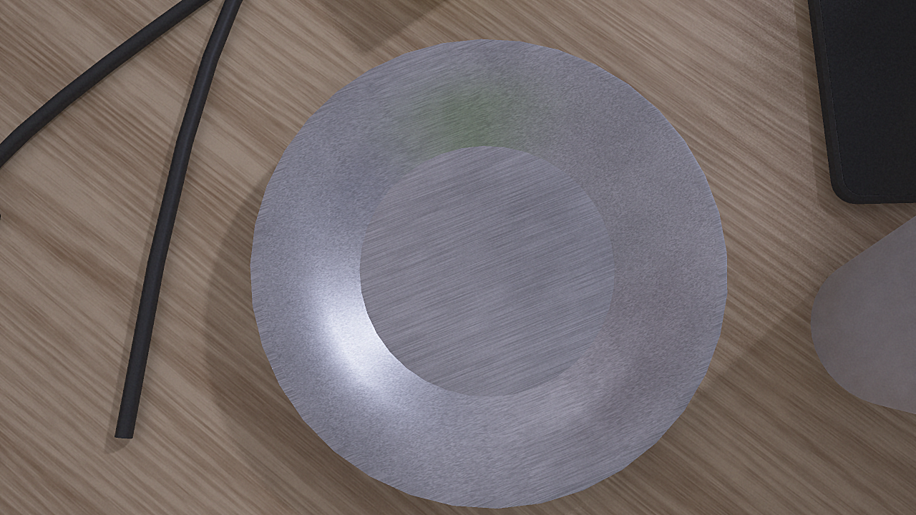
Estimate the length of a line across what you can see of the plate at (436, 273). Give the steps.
Real span ≈ 18.6 cm
Opposite edges: (250, 273), (726, 273)
Apparent span = 726 − 250 = 476 px
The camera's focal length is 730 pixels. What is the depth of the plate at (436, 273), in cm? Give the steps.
Depth = focal length × real span / apparent span = 730 × 18.6 / 476 = 28.5 cm
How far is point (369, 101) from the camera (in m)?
0.30
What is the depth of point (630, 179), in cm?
30.2
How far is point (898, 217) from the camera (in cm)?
31.0
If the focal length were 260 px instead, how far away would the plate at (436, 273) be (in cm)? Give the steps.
Depth = focal length × real span / apparent span = 260 × 18.6 / 476 = 10.2 cm
